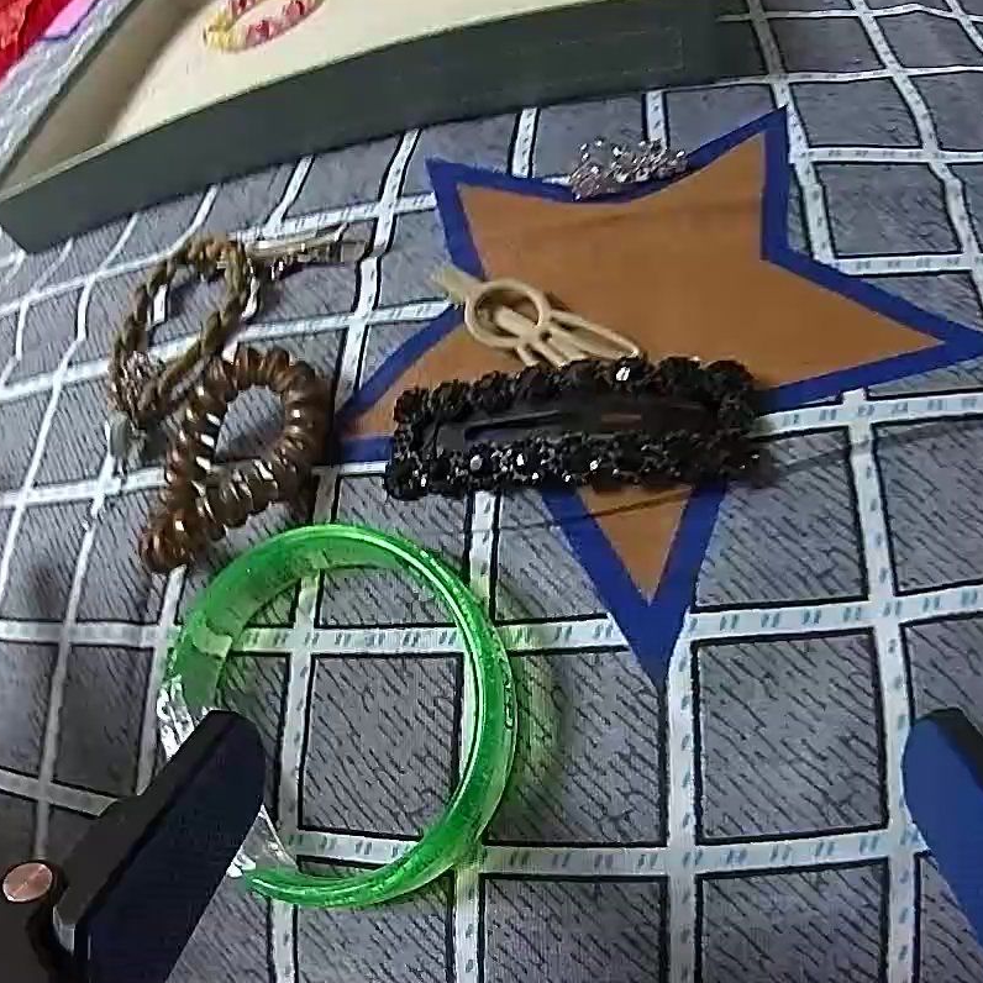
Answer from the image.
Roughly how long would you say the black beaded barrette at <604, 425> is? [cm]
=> 7.9
